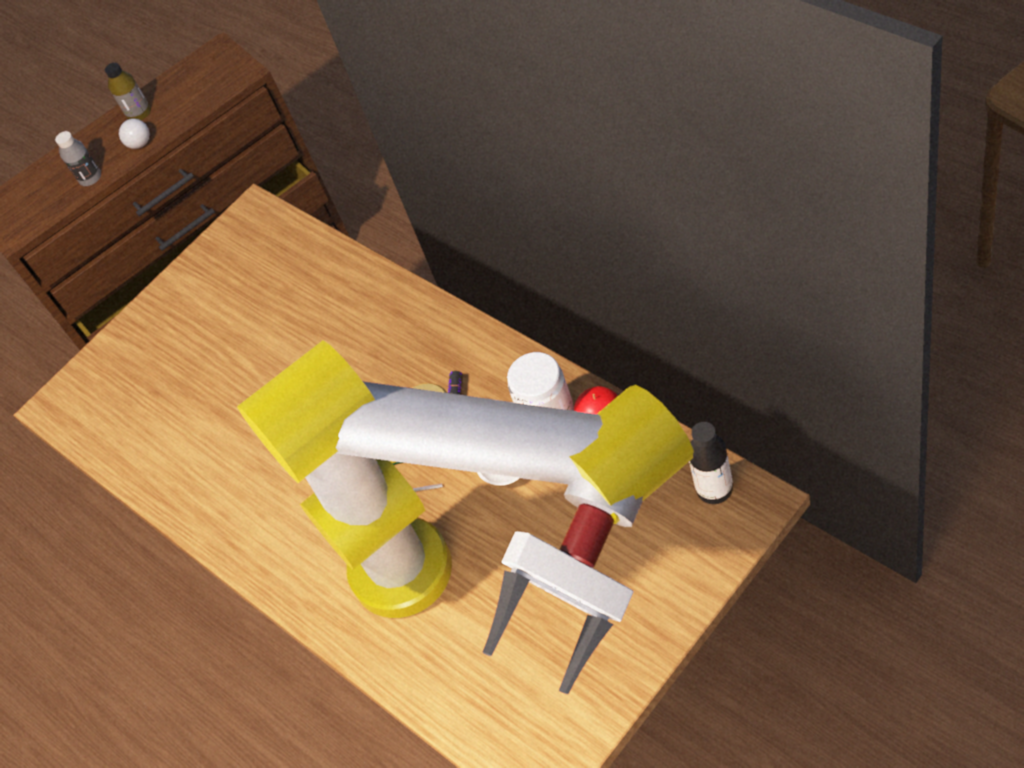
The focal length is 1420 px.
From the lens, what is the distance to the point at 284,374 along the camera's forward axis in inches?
60.27

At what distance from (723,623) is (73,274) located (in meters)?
1.424

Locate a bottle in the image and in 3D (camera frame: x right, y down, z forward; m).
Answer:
(710,465), at (0.253, 0.104, 1.814)

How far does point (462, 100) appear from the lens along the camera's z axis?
2290 millimetres

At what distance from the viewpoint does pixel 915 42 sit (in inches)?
59.18

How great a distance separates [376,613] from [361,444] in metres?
0.445

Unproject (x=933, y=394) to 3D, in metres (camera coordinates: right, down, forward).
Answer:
(0.807, 0.020, 2.725)

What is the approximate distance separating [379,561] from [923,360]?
793 mm

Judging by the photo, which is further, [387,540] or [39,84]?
[39,84]

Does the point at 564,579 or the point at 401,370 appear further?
the point at 401,370

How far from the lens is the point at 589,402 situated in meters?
1.954

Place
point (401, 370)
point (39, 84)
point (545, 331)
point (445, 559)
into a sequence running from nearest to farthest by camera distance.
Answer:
1. point (445, 559)
2. point (401, 370)
3. point (545, 331)
4. point (39, 84)

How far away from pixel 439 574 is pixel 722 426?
2.781ft

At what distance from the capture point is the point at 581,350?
2.739 meters

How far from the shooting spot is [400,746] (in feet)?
8.397

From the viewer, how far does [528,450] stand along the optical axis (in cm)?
154.5

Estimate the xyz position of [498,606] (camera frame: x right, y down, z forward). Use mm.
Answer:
(-15, 240, 1535)

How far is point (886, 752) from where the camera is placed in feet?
7.764
